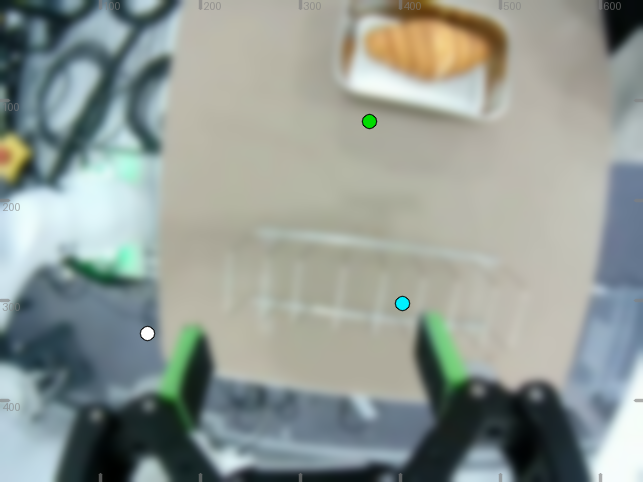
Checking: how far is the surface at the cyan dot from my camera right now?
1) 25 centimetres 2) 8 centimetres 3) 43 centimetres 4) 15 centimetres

3)

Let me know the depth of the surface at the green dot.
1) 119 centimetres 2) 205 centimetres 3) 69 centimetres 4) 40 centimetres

4)

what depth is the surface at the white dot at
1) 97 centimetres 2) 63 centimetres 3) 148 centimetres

3)

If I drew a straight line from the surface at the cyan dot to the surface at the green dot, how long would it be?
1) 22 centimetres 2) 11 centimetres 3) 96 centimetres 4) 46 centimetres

1)

